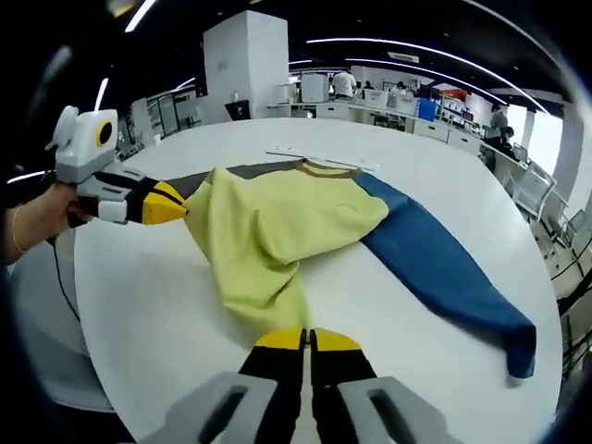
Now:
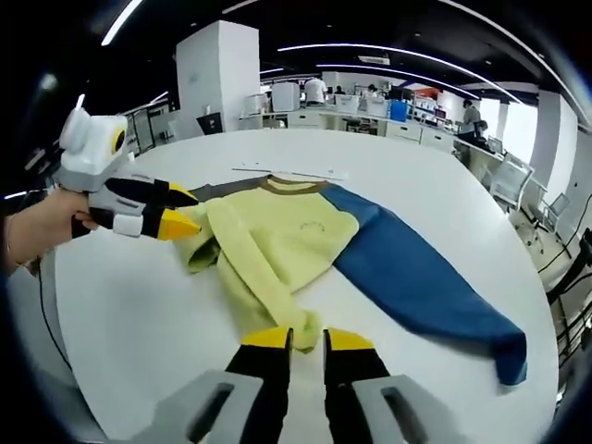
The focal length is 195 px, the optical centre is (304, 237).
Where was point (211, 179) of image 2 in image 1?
[245, 161]
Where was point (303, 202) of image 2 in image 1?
[337, 185]
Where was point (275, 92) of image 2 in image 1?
[304, 83]
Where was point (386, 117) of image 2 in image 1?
[414, 116]
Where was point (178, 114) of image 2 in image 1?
[205, 100]
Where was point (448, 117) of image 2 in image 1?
[475, 121]
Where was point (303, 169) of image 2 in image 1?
[336, 157]
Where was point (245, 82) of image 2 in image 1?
[274, 72]
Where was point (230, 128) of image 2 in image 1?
[258, 115]
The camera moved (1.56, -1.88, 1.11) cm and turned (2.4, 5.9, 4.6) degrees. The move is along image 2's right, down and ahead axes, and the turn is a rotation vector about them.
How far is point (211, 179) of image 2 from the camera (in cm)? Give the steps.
Match in image 1: (245, 161)
Lens distortion: too large to triangulate
Depth: about 43.0 cm
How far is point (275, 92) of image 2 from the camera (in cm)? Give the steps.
Match in image 1: (304, 83)
Lens distortion: too large to triangulate
Depth: about 187.8 cm
